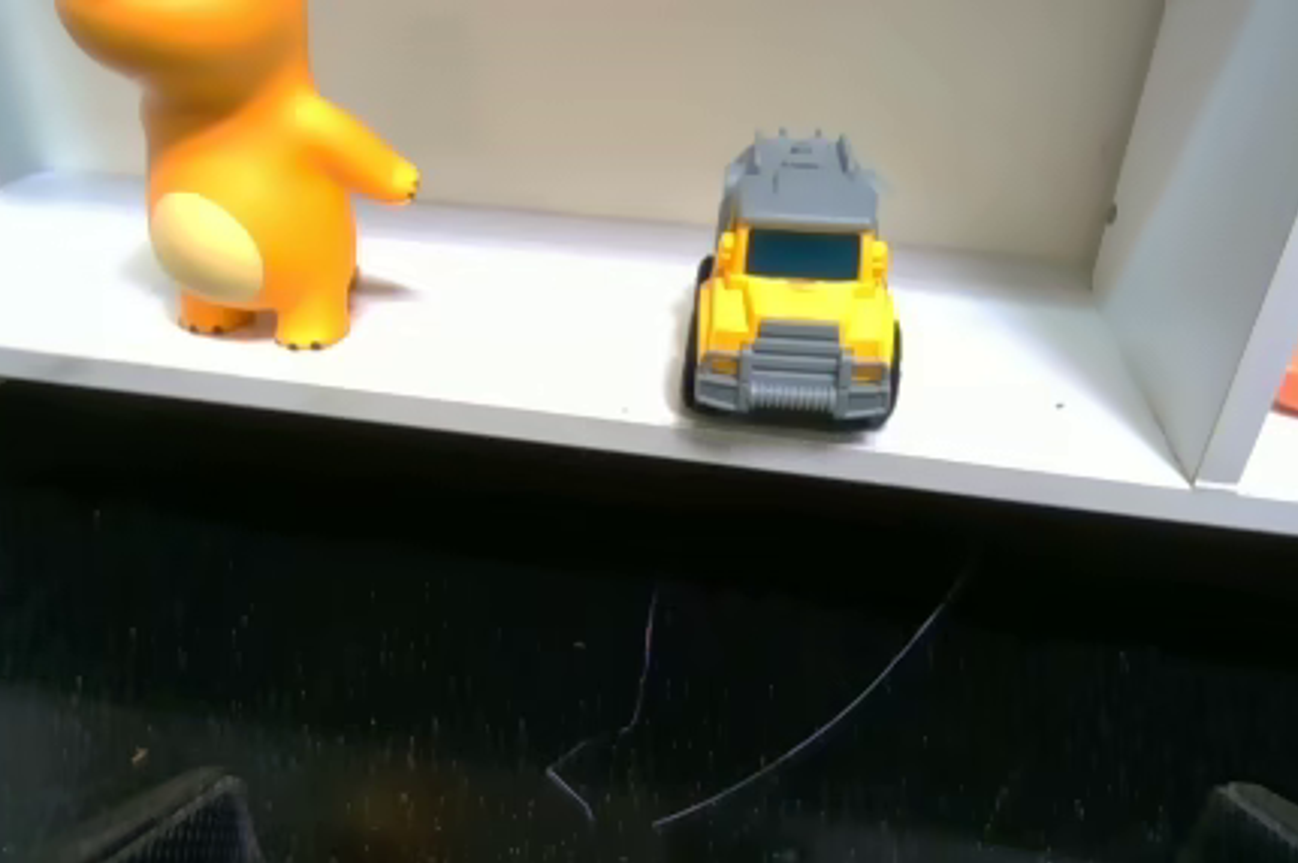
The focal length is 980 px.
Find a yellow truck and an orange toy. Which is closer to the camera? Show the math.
Yellow truck: pixel (792, 351), depth: about 26.8 cm
Orange toy: pixel (264, 155), depth: about 30.0 cm
Comparison: 26.8 < 30.0
Answer: yellow truck
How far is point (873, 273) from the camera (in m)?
0.274
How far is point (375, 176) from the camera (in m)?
0.316
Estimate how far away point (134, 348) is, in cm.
32.8
